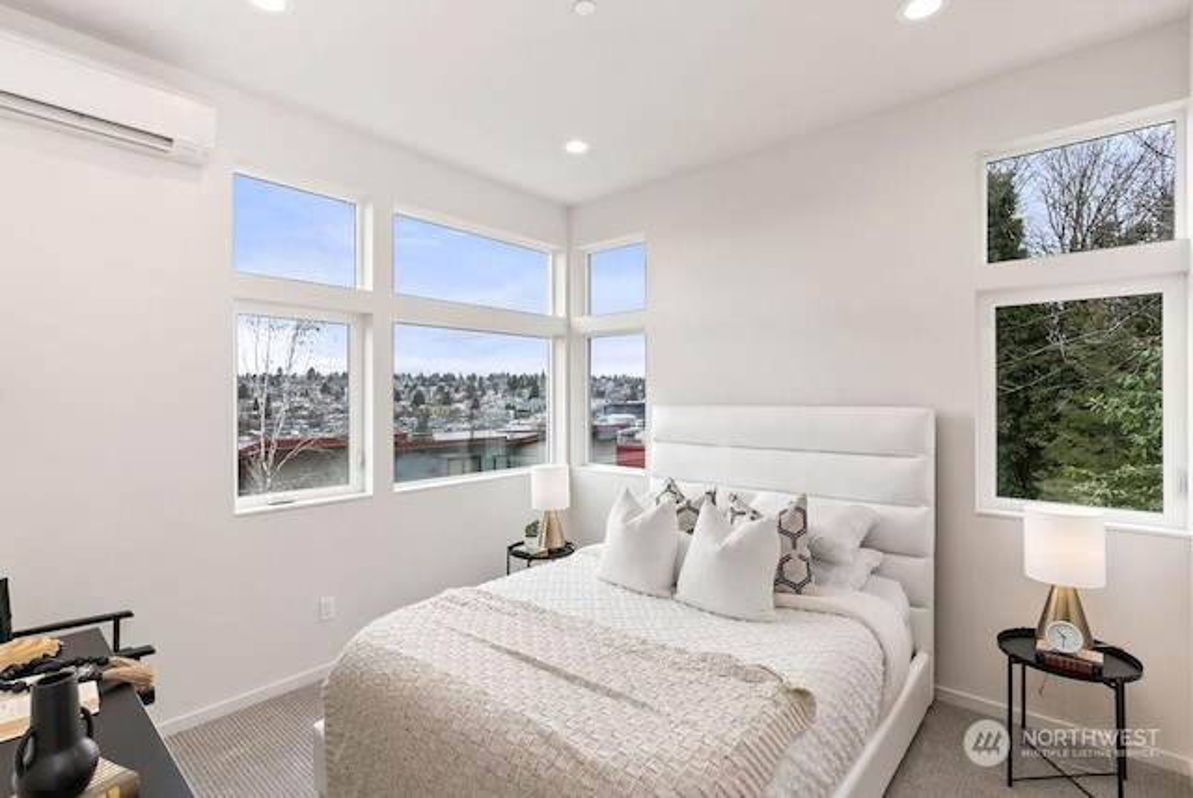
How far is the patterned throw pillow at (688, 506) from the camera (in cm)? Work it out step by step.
Edge pixels: (715, 488), (680, 531)
Physical span: about 28.0 cm
Span in pixels = sqrt((715 - 680)^2 + (531 - 488)^2) = 55 px
Focal length: about 580 px
Depth = focal length * physical span / span in pixels = 580 * 28.0 / 55 = 295.3 cm
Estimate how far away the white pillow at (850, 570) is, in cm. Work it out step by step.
Edge pixels: (814, 578), (883, 559)
Physical span: about 32.6 cm
Span in pixels = sqrt((883 - 814)^2 + (578 - 559)^2) = 72 px
Depth = focal length * physical span / span in pixels = 580 * 32.6 / 72 = 262.6 cm
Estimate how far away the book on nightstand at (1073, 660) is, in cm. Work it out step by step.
Edge pixels: (1036, 656), (1103, 664)
Physical span: about 25.3 cm
Span in pixels = sqrt((1103 - 1036)^2 + (664 - 656)^2) = 67 px
Depth = focal length * physical span / span in pixels = 580 * 25.3 / 67 = 219.0 cm
